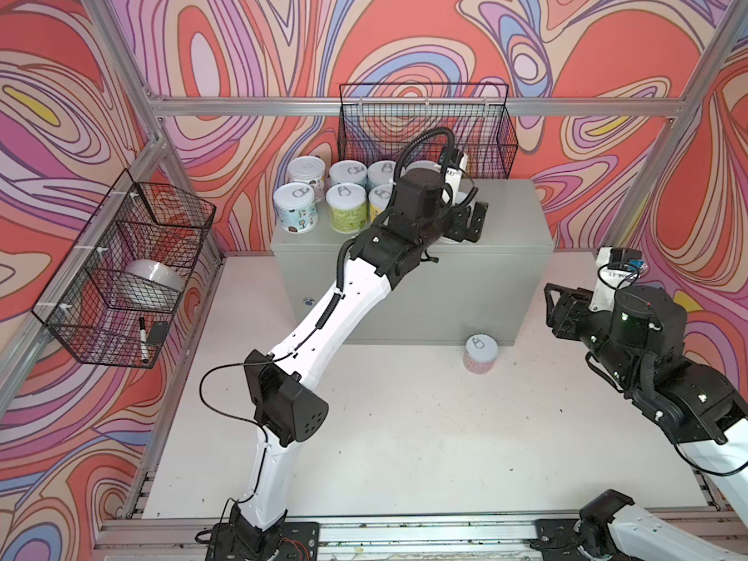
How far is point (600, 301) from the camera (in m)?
0.573
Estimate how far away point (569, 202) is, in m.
1.156
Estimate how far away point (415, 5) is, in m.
0.805
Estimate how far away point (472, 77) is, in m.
0.906
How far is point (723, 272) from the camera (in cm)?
82.9
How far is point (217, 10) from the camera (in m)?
0.794
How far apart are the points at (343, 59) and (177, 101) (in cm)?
38.0
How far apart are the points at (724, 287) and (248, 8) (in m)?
1.100
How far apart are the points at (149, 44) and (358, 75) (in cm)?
42.6
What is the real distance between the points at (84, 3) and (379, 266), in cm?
75.6
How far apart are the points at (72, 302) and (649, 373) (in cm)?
84.0
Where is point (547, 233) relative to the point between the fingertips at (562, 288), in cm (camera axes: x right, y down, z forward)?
1.9, -10.7, 11.6
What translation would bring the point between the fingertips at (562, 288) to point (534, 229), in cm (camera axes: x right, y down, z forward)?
-0.4, -11.4, 12.0
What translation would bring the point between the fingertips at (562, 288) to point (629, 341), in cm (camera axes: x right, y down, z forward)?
-0.4, 6.3, -19.7
